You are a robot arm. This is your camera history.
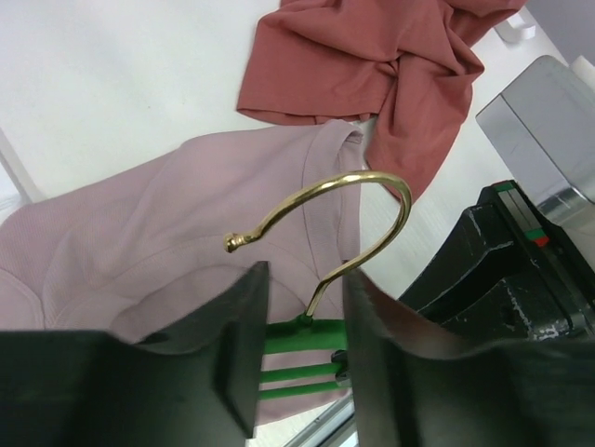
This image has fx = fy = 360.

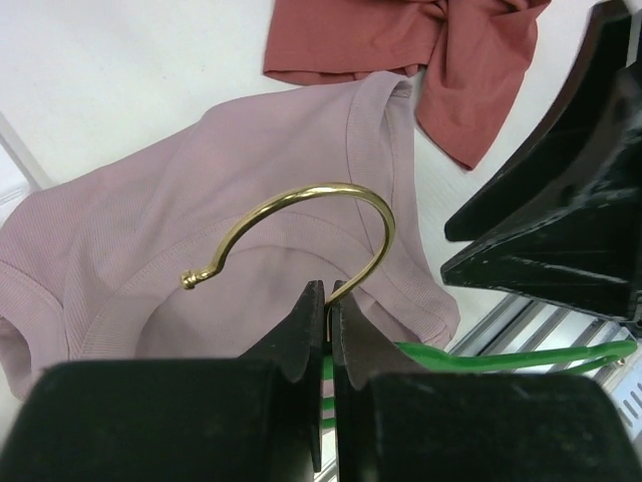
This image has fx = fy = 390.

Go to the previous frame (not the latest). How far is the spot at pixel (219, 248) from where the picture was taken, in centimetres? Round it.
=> 29
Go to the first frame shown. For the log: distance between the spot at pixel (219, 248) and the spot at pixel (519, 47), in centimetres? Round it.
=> 51
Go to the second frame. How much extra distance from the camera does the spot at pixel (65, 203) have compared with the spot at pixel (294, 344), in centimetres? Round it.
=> 16
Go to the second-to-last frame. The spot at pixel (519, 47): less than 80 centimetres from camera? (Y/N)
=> Y
